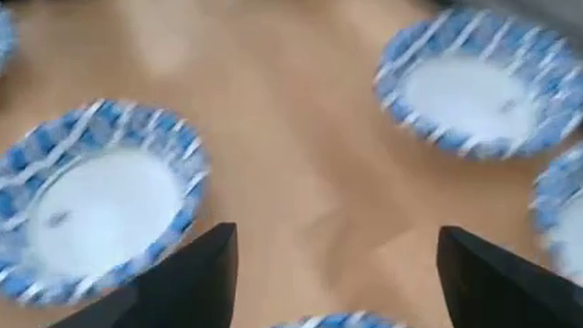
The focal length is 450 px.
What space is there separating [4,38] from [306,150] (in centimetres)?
38.0

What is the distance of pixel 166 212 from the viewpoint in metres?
0.391

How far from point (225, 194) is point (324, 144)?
10.5cm

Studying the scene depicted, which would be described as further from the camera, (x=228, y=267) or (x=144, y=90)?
(x=144, y=90)

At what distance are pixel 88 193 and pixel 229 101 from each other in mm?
164

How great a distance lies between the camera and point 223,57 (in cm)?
51.8

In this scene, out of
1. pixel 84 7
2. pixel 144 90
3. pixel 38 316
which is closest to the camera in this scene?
pixel 38 316

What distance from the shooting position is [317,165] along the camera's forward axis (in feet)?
1.376

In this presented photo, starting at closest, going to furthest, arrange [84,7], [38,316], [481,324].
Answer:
[481,324] < [38,316] < [84,7]

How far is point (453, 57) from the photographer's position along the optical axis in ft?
1.539

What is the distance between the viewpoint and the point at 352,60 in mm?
502

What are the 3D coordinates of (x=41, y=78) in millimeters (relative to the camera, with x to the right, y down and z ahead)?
(-284, -97, 517)

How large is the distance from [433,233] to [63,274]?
302 millimetres

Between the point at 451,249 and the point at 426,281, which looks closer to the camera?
the point at 451,249

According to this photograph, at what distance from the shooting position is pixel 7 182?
38.2cm

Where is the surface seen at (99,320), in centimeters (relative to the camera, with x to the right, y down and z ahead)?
(-2.6, 2.1, 6.2)

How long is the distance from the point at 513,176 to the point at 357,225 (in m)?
0.151

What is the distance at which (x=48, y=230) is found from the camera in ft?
1.267

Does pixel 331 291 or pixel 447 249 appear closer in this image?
pixel 447 249

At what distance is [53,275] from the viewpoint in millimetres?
360

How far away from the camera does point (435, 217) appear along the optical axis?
1.250 feet

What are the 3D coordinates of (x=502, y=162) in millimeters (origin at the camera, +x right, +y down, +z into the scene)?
(195, -1, 409)

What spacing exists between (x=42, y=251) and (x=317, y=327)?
24.2 cm
